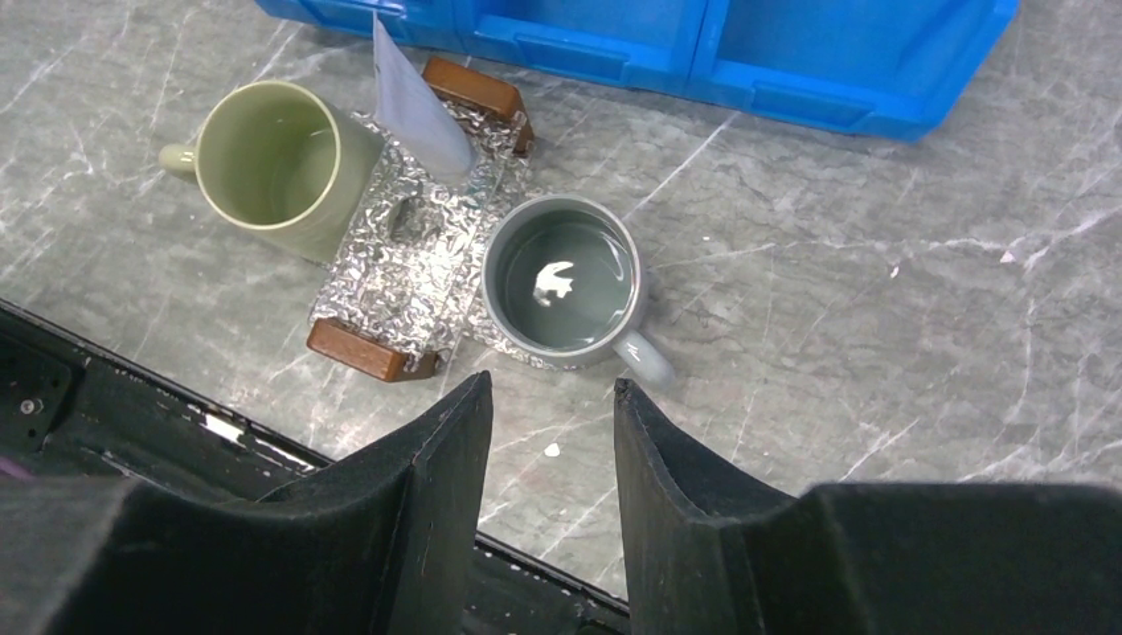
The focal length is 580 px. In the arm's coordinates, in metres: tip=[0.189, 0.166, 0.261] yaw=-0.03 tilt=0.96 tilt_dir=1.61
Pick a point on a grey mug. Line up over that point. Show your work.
Grey mug: at (566, 283)
Where the gripper would land: (605, 373)
Offset right in the picture ≈ -0.026 m
Offset up in the picture ≈ 0.062 m
Picture right, in the arm's axes = (cos(yaw), sin(yaw)) = (cos(-0.03), sin(-0.03)) = (1.000, -0.030)
Picture up, in the arm's axes = (-sin(yaw), cos(yaw)) = (0.030, 1.000)
Move = offset right * picture right + offset up * picture up = -0.026 * (1.000, -0.030) + 0.062 * (0.030, 1.000) = (-0.024, 0.063) m
Goal = tip + move = (0.189, 0.166) + (-0.024, 0.063) = (0.165, 0.229) m
Length of the move = sqrt((-0.024)^2 + 0.063^2) = 0.067 m
Lined up before moving (within 0.02 m)? 0.067 >= 0.02, so no
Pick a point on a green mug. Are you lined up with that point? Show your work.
Green mug: at (282, 159)
Where the gripper would land: (605, 373)
Offset right in the picture ≈ -0.224 m
Offset up in the picture ≈ 0.150 m
Picture right, in the arm's axes = (cos(yaw), sin(yaw)) = (cos(-0.03), sin(-0.03)) = (1.000, -0.030)
Picture up, in the arm's axes = (-sin(yaw), cos(yaw)) = (0.030, 1.000)
Move = offset right * picture right + offset up * picture up = -0.224 * (1.000, -0.030) + 0.150 * (0.030, 1.000) = (-0.220, 0.157) m
Goal = tip + move = (0.189, 0.166) + (-0.220, 0.157) = (-0.031, 0.323) m
Length of the move = sqrt((-0.220)^2 + 0.157^2) = 0.270 m
Lined up (within 0.02 m)? 0.270 >= 0.02, so no
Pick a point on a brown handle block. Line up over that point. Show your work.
Brown handle block: at (336, 343)
Where the gripper would land: (605, 373)
Offset right in the picture ≈ -0.152 m
Offset up in the picture ≈ 0.019 m
Picture right, in the arm's axes = (cos(yaw), sin(yaw)) = (cos(-0.03), sin(-0.03)) = (1.000, -0.030)
Picture up, in the arm's axes = (-sin(yaw), cos(yaw)) = (0.030, 1.000)
Move = offset right * picture right + offset up * picture up = -0.152 * (1.000, -0.030) + 0.019 * (0.030, 1.000) = (-0.151, 0.024) m
Goal = tip + move = (0.189, 0.166) + (-0.151, 0.024) = (0.038, 0.190) m
Length of the move = sqrt((-0.151)^2 + 0.024^2) = 0.153 m
Lined up before moving (within 0.02 m)? 0.153 >= 0.02, so no
